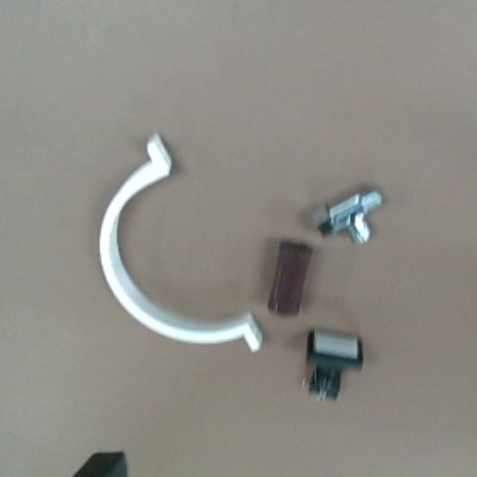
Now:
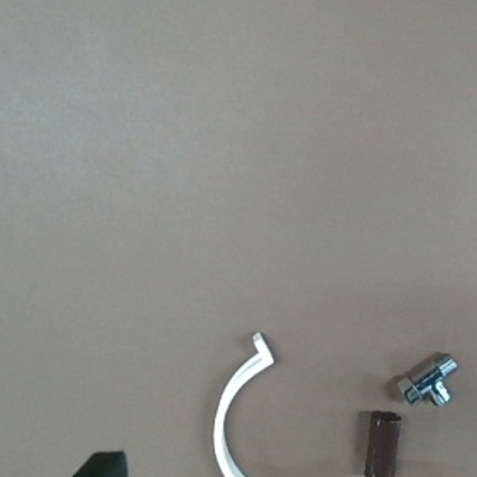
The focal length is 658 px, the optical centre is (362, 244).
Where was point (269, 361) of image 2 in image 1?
[166, 170]
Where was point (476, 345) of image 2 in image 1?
[409, 180]
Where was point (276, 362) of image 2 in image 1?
[175, 172]
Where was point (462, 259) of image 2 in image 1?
[405, 78]
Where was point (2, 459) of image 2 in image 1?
out of view
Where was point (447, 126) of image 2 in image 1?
out of view
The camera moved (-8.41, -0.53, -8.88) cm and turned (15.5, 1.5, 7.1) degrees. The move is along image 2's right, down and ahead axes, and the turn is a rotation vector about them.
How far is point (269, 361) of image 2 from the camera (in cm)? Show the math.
Match in image 1: (166, 170)
Lens distortion: small
Corrected for the turn = (166, 170) rotated by (-15.5, -1.5, -7.1) degrees = (148, 375)
Parallax in x = 148 - 269 = -121 px
Pixels from centre = 148 - 362 = -214 px
Depth = (focal length · move right - pixels from centre · move ahead) / parallax = (658 · (-8.41) - (-214) · (-8.88)) / (-121) = (-5533.78 - 1900.32) / (-121) = -7434.1 / (-121) = 61.4 cm
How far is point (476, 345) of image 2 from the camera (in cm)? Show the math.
Match in image 1: (409, 180)
Lens distortion: small
Corrected for the turn = (409, 180) rotated by (-15.5, -1.5, -7.1) degrees = (395, 355)
Parallax in x = 395 - 476 = -81 px
Pixels from centre = 395 - 362 = 33 px
Depth = (focal length · move right - pixels from centre · move ahead) / parallax = (658 · (-8.41) - 33 · (-8.88)) / (-81) = (-5533.78 - (-293.04)) / (-81) = -5240.74 / (-81) = 64.7 cm
